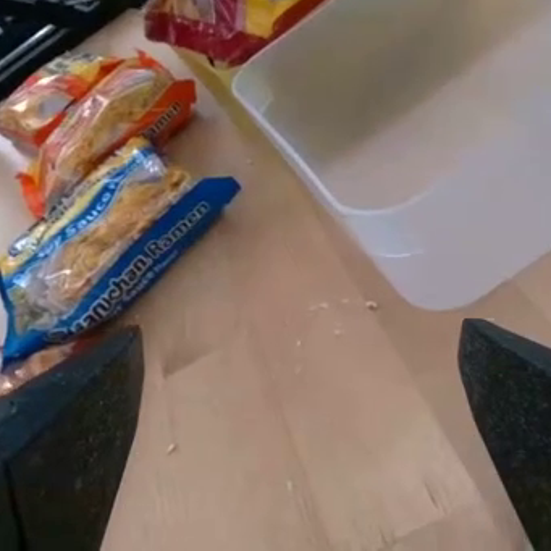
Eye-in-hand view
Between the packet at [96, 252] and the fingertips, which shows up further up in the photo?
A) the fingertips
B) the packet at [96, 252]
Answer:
B)
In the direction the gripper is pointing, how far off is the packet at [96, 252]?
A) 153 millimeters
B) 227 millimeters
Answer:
A)
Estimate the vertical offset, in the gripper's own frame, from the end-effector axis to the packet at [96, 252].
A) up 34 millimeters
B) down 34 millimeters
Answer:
B)
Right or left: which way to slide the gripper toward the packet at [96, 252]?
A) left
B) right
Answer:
A)
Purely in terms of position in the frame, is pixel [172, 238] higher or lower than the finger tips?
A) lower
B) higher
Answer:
B)
